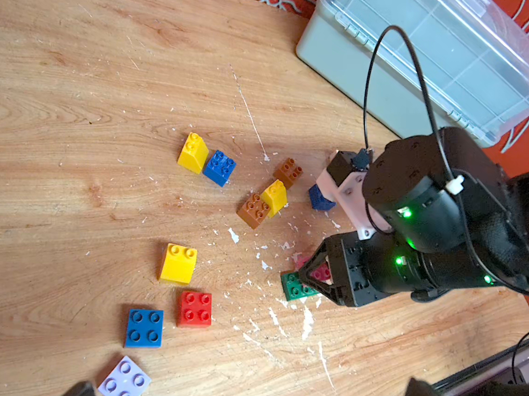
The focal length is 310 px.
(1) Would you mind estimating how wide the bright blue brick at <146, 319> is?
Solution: 3.2 cm.
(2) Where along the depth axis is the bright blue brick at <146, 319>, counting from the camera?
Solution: 29.5 cm.
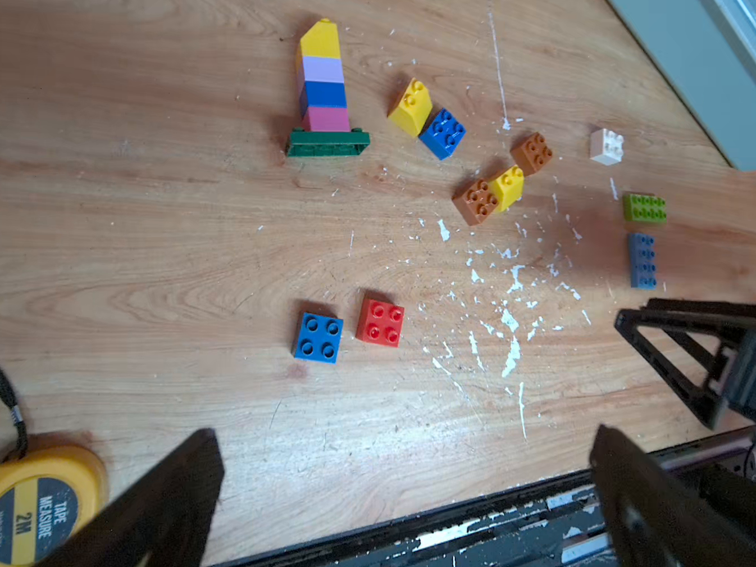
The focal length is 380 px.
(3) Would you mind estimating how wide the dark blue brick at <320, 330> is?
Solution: 3.1 cm.
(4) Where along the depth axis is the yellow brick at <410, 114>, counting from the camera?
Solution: 33.5 cm.
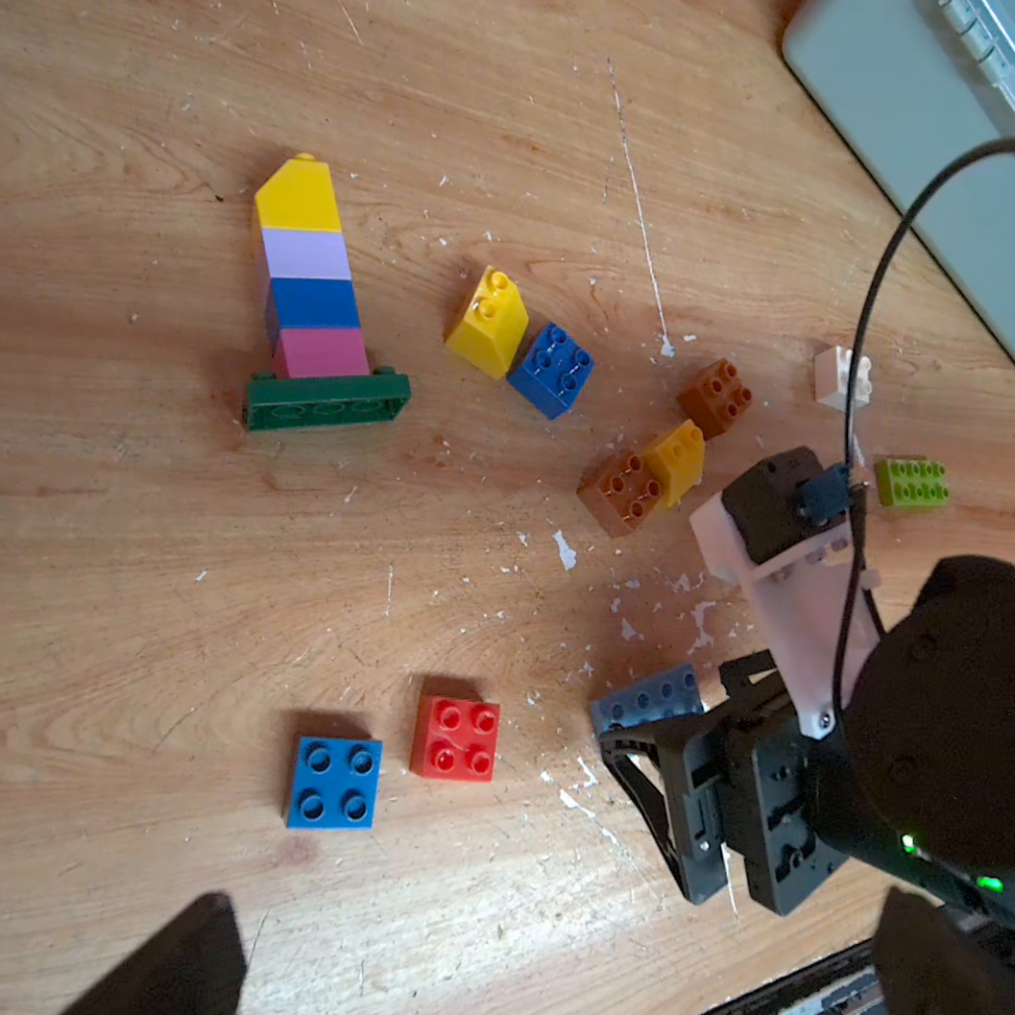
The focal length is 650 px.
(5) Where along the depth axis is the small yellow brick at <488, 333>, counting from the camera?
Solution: 30.3 cm.
